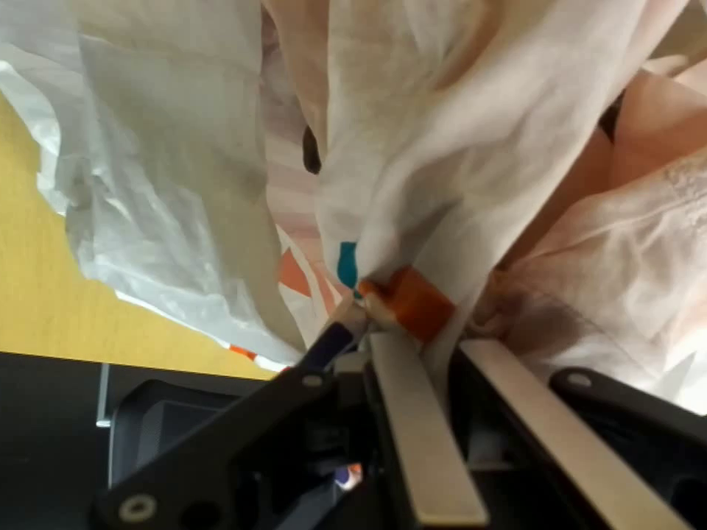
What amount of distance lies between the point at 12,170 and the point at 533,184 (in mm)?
345

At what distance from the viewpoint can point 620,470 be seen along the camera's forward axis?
0.088 meters

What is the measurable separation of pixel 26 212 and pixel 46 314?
0.506 ft

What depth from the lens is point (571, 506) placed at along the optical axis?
0.084m

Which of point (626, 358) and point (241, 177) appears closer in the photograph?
point (626, 358)

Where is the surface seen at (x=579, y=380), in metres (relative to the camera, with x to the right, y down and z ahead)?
(0.050, 0.026, 0.124)

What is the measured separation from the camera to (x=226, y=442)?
0.093 metres

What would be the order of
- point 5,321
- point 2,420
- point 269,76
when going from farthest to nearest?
point 2,420, point 5,321, point 269,76

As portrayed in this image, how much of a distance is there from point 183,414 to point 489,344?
825 mm

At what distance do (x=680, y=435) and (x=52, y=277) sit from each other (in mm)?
463

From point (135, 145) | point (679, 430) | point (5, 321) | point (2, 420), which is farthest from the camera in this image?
point (2, 420)

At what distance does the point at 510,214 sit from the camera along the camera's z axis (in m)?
0.125

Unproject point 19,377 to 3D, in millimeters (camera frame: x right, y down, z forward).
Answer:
(-1805, 612, 2786)

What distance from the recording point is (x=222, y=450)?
9.1cm

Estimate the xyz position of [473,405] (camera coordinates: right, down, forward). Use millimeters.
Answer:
(27, 32, 124)

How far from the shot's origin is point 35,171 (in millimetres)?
344

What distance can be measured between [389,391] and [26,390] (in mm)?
3449

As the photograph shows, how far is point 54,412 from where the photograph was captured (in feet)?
10.494

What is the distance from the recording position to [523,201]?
0.410 feet

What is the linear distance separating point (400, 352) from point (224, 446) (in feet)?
0.159

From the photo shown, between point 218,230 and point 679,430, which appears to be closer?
point 679,430

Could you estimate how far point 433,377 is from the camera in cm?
13.1
